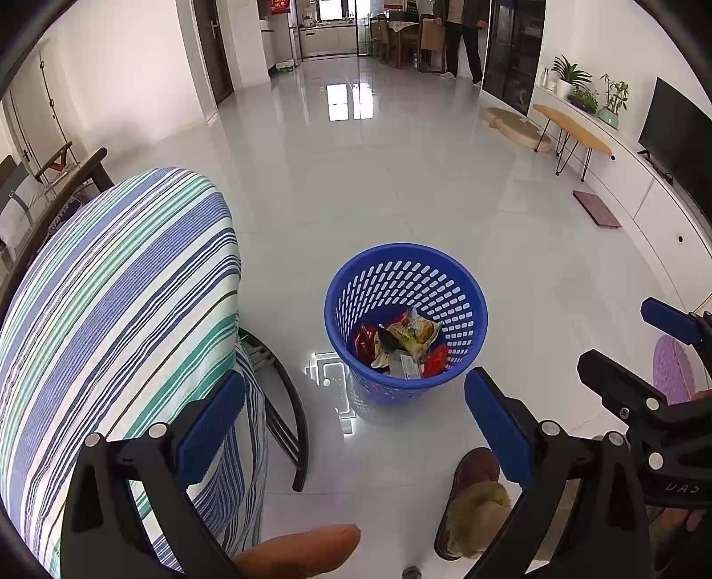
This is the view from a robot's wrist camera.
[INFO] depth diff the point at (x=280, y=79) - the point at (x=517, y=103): 1.04m
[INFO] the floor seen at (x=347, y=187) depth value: 1.02m
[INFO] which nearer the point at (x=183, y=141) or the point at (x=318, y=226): The point at (x=318, y=226)
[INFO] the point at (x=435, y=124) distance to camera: 1.45m
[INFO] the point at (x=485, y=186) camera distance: 1.03m
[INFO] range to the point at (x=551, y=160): 1.25m
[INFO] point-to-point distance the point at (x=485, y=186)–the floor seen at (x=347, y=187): 0.61m
